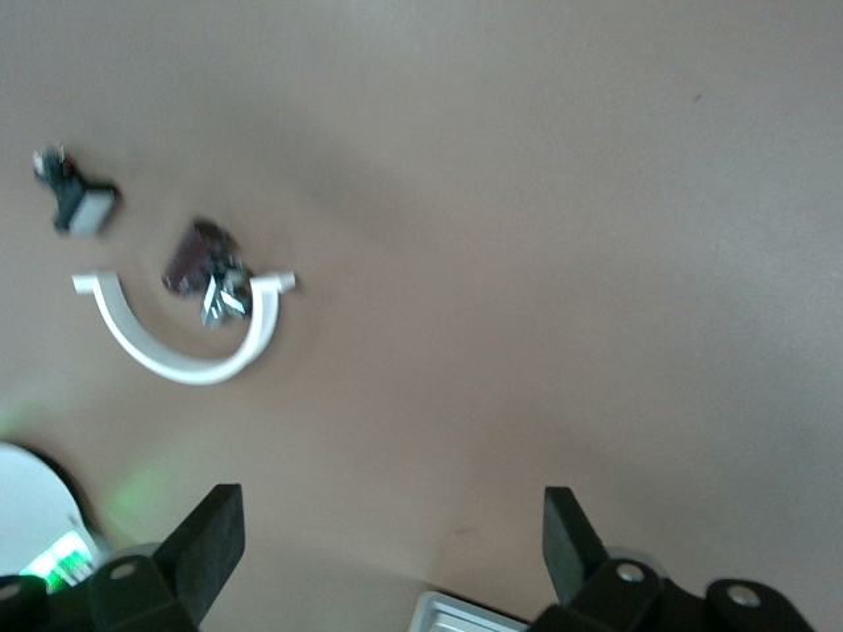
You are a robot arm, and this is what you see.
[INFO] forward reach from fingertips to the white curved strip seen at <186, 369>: 276 mm
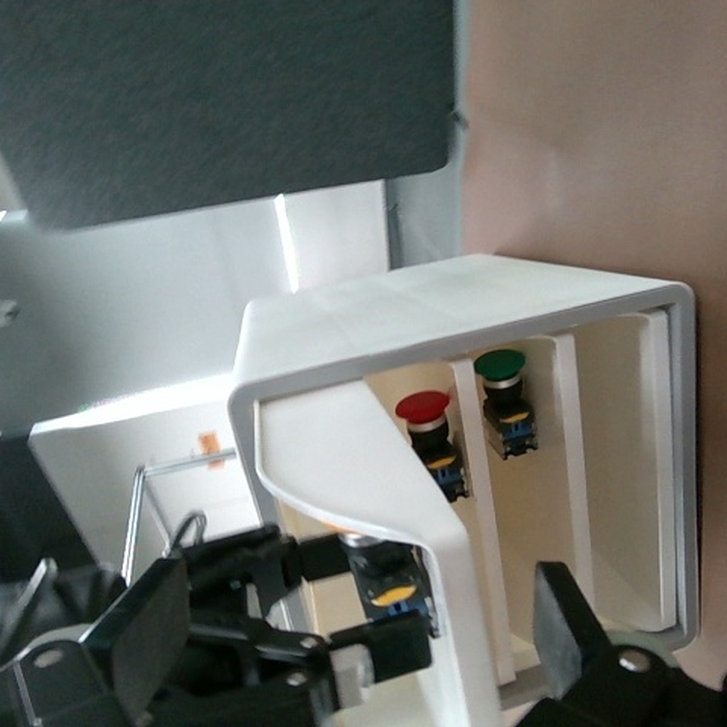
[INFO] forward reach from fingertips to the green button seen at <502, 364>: 273 mm
